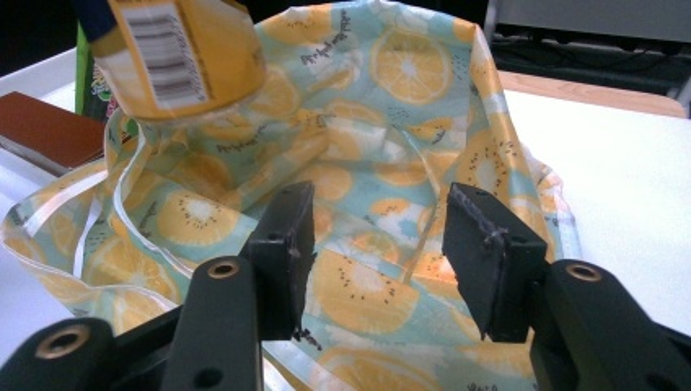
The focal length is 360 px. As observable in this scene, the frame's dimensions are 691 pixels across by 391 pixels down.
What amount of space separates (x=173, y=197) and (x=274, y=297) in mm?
159

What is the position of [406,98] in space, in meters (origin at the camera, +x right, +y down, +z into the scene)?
(0.040, -0.062, 0.228)

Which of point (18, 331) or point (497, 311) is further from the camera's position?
point (18, 331)

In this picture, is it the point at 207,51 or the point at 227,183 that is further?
the point at 227,183

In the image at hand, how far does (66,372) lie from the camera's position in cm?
4.8

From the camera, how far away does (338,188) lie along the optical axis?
276 mm

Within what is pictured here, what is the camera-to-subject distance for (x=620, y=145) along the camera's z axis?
0.986ft

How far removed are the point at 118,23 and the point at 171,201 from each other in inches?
4.54

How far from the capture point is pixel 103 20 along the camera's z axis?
4.48 inches

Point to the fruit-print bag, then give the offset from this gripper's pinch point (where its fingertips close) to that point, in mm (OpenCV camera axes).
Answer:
(383, 131), offset (19, -52, 142)

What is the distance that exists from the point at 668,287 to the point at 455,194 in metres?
0.198

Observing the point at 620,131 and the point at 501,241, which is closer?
the point at 501,241

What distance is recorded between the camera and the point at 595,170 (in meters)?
0.282

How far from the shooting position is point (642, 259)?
0.220m

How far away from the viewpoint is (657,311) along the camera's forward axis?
196mm

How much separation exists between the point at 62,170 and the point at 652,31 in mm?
1819

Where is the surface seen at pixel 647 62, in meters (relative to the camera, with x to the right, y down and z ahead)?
(1.394, -0.609, 1.619)

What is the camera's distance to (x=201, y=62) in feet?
0.404
